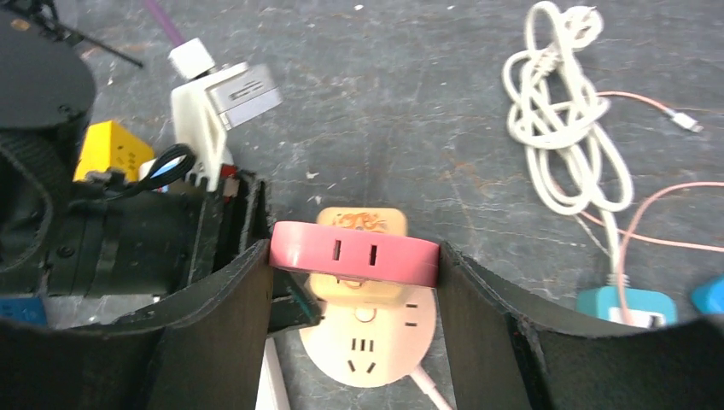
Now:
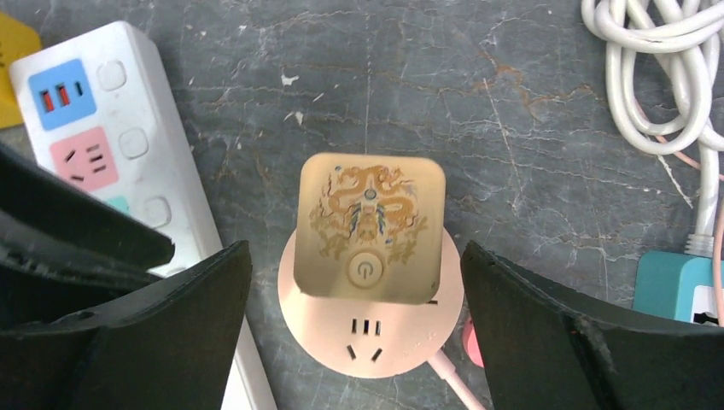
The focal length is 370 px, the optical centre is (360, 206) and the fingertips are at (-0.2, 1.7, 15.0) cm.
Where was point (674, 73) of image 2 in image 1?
[568, 161]
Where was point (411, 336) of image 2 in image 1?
[396, 353]
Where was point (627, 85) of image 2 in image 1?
[544, 171]
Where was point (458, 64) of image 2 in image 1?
[428, 162]
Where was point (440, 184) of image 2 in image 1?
[403, 222]
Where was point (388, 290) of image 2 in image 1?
[370, 288]
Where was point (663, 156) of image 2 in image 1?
[580, 219]
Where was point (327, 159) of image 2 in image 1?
[333, 210]
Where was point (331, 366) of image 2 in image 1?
[336, 378]
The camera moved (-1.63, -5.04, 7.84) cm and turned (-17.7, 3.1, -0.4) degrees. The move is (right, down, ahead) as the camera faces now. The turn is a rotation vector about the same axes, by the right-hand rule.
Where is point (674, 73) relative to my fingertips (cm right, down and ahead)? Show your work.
Match in image 1: (568, 161)
Lens distortion: small
Without the rotation = (568, 161) rotated by (17.7, -3.1, 0.4) degrees = (560, 41)
Disparity in x = 560 - 674 = -114 px
Pixels from centre = 560 - 360 = 200 px
Depth = (focal length × move right - pixels from centre × move ahead) / disparity = (370 × (-1.63) - 200 × 7.84) / (-114) = (-603.1 - 1568) / (-114) = -2171.1 / (-114) = 19.0 cm
Right of the camera ≈ 16.3 cm
Down from the camera ≈ -6.9 cm
From the fingertips = (right, down, depth) - fingertips = (16.3, -6.9, 19.0) - (-0.2, 1.7, 15.0) = (16.5, -8.6, 4.0) cm
If I closed now, would that point be between the fingertips? no
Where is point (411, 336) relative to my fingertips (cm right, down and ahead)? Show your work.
Match in image 1: (396, 353)
Lens distortion: small
Without the rotation = (396, 353) rotated by (17.7, -3.1, 0.4) degrees = (373, 232)
Disparity in y = 232 - 336 = -104 px
Pixels from centre = 232 - 206 = 26 px
Depth = (focal length × move down - pixels from centre × move ahead) / disparity = (370 × (-5.04) - 26 × 7.84) / (-104) = (-1864.8 - 203.84) / (-104) = -2068.64 / (-104) = 19.9 cm
Right of the camera = (x - centre x) × depth / focal length = (411 - 360) × 19.9 / 370 = 2.7 cm
Down from the camera = (y - centre y) × depth / focal length = (336 - 206) × 19.9 / 370 = 7.0 cm
From the fingertips = (right, down, depth) - fingertips = (2.7, 7.0, 19.9) - (-0.2, 1.7, 15.0) = (2.9, 5.3, 4.9) cm
If I closed now, would that point be between the fingertips? no
